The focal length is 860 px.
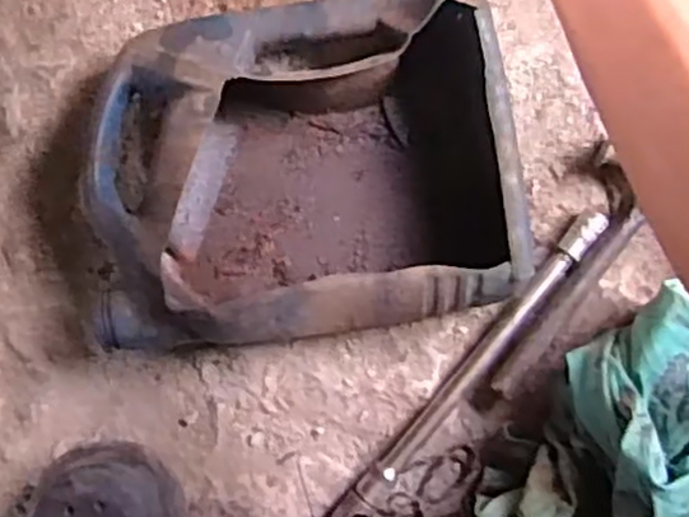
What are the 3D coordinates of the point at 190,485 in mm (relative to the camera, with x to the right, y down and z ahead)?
(-116, 171, 659)

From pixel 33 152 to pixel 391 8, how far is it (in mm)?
303

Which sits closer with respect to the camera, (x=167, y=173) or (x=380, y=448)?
(x=167, y=173)

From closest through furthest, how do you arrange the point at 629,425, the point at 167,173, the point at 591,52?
the point at 591,52 → the point at 629,425 → the point at 167,173

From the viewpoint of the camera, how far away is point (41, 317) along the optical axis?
0.680 metres

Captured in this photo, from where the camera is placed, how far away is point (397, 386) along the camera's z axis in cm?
66.3

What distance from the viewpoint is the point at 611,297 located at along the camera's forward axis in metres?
0.643

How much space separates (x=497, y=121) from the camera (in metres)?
0.588

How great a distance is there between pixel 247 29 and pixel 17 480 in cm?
39.2

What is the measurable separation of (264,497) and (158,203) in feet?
0.772

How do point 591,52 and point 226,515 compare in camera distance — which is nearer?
point 591,52

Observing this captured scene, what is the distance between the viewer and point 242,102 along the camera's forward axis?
2.249 ft

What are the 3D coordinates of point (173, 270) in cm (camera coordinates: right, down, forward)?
(-13.1, 0.9, 66.1)

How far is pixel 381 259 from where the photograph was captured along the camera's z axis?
26.14 inches

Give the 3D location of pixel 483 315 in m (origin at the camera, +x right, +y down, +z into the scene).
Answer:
(0.107, 0.043, 0.660)

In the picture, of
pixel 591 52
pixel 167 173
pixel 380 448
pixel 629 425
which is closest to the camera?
pixel 591 52

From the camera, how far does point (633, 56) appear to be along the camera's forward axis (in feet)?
0.997

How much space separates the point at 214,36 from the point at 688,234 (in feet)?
1.355

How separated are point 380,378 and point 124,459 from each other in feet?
0.641

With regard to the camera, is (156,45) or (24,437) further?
(24,437)

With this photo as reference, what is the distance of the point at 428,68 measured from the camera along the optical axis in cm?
66.3

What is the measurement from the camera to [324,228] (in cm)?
66.5

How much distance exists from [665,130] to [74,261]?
509mm
